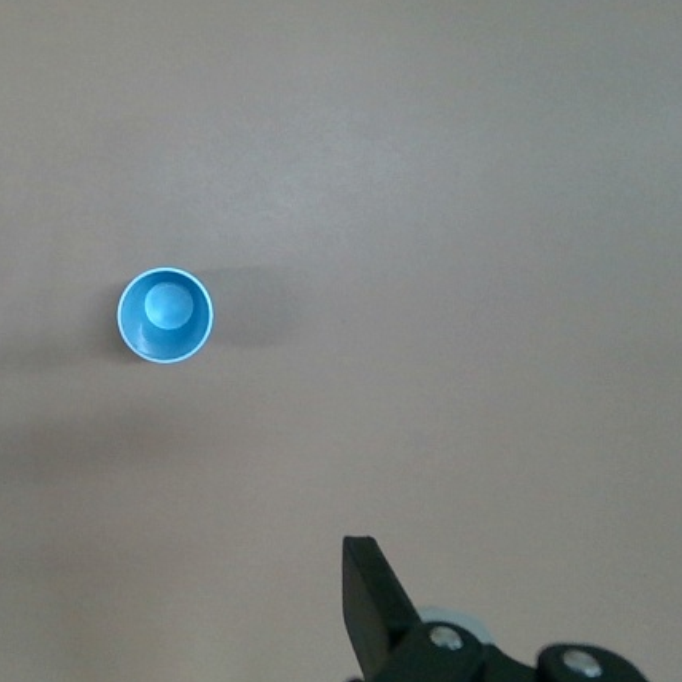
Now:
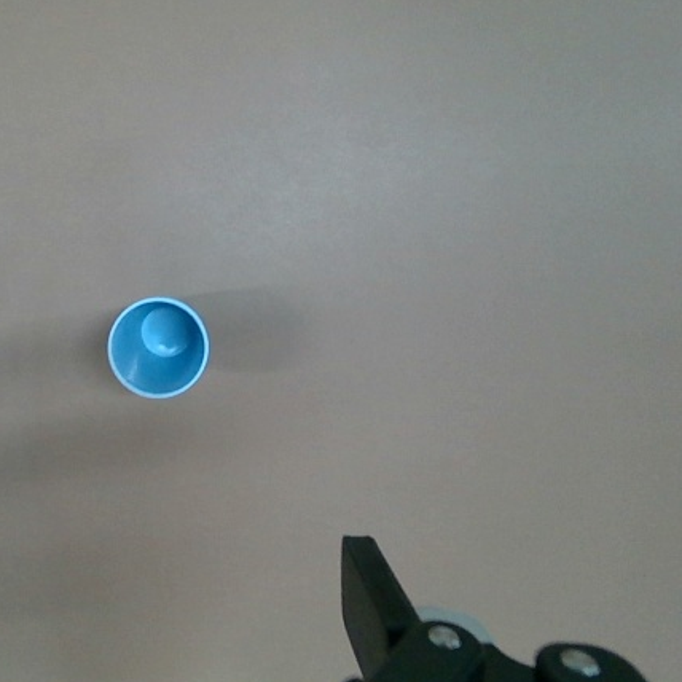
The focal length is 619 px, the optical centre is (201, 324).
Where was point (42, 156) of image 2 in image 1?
[57, 132]
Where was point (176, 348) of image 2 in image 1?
[179, 319]
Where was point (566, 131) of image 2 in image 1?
[548, 133]
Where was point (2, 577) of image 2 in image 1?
[0, 537]
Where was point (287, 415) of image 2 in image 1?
[280, 388]
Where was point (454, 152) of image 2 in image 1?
[446, 147]
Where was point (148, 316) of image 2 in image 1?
[155, 286]
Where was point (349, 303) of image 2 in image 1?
[343, 285]
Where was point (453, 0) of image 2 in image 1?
[450, 6]
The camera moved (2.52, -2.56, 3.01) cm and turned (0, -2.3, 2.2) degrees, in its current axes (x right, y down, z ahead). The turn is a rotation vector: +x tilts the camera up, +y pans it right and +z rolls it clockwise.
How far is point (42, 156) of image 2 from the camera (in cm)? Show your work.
Match in image 1: (57, 132)
Lens distortion: small
Corrected for the turn = (57, 132) rotated by (0, 2.3, -2.2) degrees = (76, 139)
Parallax in x = 76 - 42 = 34 px
Pixels from centre = 76 - 201 = -125 px
Depth = (focal length * move right - pixels from centre * move ahead) / parallax = (619 * 2.52 - (-125) * 3.01) / 34 = (1559.88 - (-376.25)) / 34 = 1936.13 / 34 = 56.9 cm
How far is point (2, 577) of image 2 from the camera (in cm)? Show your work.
Match in image 1: (0, 537)
Lens distortion: small
Corrected for the turn = (0, 537) rotated by (0, 2.3, -2.2) degrees = (35, 541)
Parallax in y = 541 - 577 = -36 px
Pixels from centre = 541 - 324 = 217 px
Depth = (focal length * move down - pixels from centre * move ahead) / parallax = (619 * (-2.56) - 217 * 3.01) / (-36) = (-1584.64 - 653.17) / (-36) = -2237.81 / (-36) = 62.2 cm
